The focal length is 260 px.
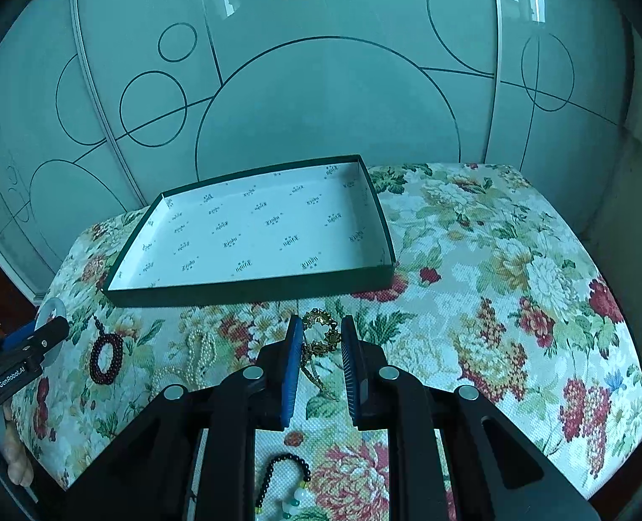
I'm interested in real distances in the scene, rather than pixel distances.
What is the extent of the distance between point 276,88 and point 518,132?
0.495 metres

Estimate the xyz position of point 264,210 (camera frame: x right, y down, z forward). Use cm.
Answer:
(-7.6, -6.7, 34.2)

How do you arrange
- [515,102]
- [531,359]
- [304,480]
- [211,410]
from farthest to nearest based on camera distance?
[515,102] → [531,359] → [304,480] → [211,410]

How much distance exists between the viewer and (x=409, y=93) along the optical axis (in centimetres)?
34.2

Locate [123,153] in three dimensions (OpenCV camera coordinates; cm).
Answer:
(-39.7, -21.6, 37.7)

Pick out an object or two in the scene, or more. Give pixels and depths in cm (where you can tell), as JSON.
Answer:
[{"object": "green tray", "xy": [255, 289], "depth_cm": 22.3}, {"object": "gold chain", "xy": [320, 325]}]

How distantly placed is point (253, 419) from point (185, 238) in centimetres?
32.4

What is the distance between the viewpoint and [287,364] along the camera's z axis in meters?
0.085

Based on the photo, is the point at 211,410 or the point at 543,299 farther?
the point at 543,299

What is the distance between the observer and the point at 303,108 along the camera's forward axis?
363mm

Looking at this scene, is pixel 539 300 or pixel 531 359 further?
pixel 539 300

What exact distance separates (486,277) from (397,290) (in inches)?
3.87

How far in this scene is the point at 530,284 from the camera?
209 mm

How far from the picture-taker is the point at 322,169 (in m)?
0.364

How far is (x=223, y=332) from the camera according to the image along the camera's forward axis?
0.223 metres

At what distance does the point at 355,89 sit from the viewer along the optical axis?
340mm

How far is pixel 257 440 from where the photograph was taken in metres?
0.154

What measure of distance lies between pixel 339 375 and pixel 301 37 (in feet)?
1.404
